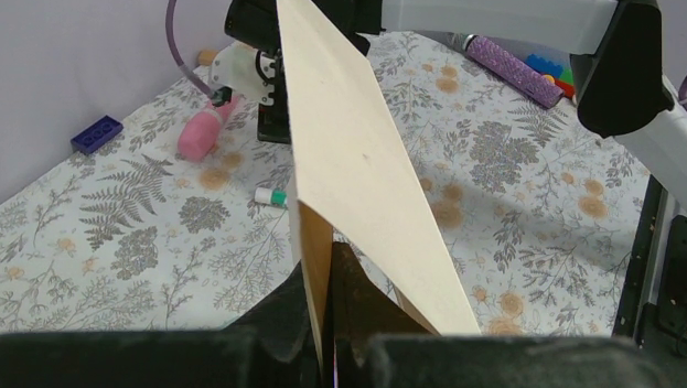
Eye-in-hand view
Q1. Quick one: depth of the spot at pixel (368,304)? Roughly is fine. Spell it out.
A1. ninety-two millimetres

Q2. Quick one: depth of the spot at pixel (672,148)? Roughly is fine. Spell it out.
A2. four hundred thirty-seven millimetres

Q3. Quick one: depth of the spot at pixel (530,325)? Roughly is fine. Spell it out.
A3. five hundred fifty-two millimetres

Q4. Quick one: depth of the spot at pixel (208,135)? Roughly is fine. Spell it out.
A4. six hundred forty-three millimetres

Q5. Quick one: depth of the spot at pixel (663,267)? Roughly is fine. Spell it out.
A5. six hundred thirteen millimetres

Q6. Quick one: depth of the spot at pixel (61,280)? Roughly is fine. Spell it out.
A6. five hundred twenty-three millimetres

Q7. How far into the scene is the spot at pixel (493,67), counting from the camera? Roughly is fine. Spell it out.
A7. eight hundred forty millimetres

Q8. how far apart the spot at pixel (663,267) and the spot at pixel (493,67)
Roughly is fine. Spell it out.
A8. four hundred eighteen millimetres

